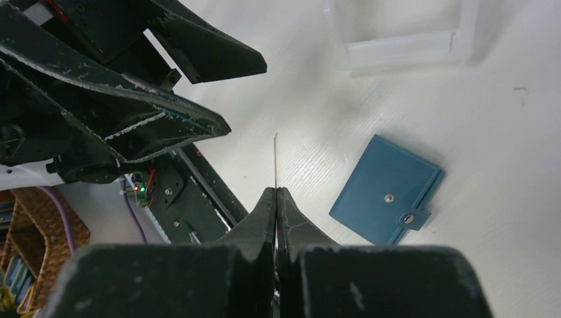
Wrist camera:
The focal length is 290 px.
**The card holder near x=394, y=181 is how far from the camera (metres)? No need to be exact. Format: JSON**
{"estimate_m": 0.30}

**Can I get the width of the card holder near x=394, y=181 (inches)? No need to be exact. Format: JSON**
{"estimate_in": 3}

